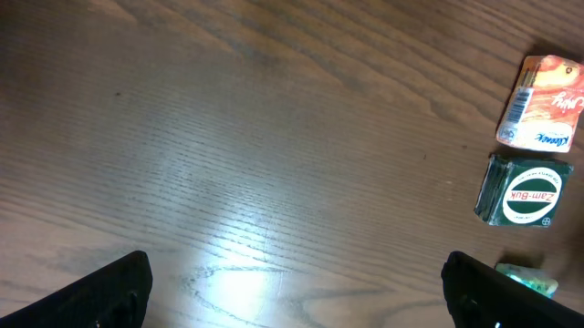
To face the orange pack head-on, the hand should translate twenty centimetres right and one centimetre up.
Along the tool axis, the orange pack sits beyond the tool tip by sixteen centimetres.
